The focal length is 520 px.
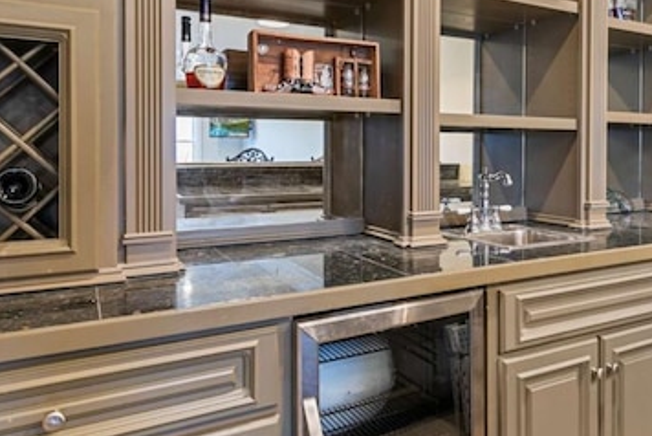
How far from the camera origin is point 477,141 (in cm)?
216

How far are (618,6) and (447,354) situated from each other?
5.95 ft

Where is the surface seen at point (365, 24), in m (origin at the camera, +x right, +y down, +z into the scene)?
(0.14, -0.66, 1.69)

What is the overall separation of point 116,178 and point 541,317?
1121mm

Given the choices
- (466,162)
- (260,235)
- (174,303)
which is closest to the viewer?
(174,303)

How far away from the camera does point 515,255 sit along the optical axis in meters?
1.42

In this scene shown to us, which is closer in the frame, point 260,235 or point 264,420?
point 264,420

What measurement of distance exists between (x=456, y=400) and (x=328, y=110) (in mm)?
841

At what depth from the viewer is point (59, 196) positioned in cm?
117

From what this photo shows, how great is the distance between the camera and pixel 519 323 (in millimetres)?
1344

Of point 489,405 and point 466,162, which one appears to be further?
point 466,162

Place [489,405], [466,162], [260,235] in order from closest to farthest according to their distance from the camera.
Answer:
[489,405] → [260,235] → [466,162]

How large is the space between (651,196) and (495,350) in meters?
1.57

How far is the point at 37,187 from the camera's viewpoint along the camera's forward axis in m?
1.18

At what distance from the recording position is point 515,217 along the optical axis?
211 centimetres

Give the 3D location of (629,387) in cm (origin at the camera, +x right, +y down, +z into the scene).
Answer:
(91, 50, 155)

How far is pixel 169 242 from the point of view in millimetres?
1290

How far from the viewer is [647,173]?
236 centimetres

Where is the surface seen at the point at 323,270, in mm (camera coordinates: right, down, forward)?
(-2, 123, 1304)

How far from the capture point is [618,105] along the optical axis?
7.87 feet

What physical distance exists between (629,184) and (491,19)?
3.77ft

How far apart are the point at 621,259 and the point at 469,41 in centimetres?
111
